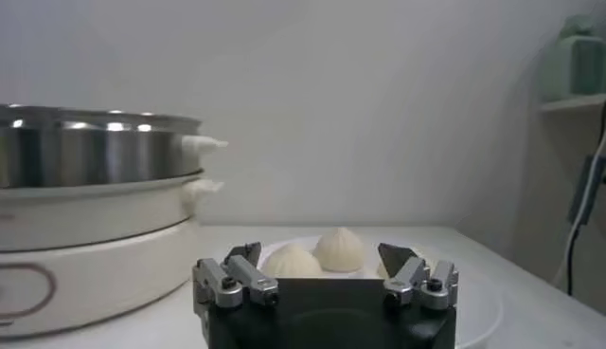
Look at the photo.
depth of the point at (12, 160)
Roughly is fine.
26 cm

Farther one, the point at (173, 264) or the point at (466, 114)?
The point at (466, 114)

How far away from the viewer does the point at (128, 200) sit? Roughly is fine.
33 cm

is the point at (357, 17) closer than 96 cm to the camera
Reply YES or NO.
YES

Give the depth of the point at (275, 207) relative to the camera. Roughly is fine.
70 cm

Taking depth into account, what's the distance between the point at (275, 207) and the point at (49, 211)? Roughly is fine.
46 cm

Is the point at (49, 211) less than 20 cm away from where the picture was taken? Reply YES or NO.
NO

